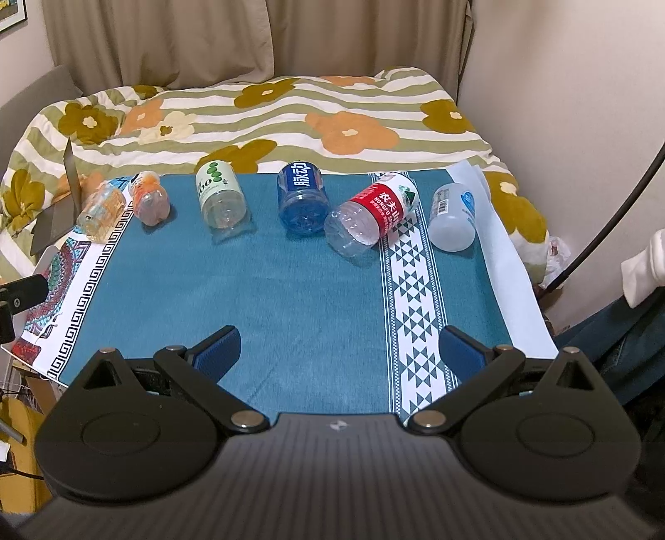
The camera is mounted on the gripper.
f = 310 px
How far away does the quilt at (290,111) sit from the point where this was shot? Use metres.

Somewhere near 0.922m.

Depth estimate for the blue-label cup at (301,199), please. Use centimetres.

The camera is 36.0cm from the blue-label cup at (301,199).

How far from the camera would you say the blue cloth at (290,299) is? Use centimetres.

The camera is 34.0cm from the blue cloth at (290,299).

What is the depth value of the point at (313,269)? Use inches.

The depth is 14.5in.

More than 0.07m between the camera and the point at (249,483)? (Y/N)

N

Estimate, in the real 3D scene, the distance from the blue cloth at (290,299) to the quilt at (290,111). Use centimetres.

They're about 78.2cm apart.

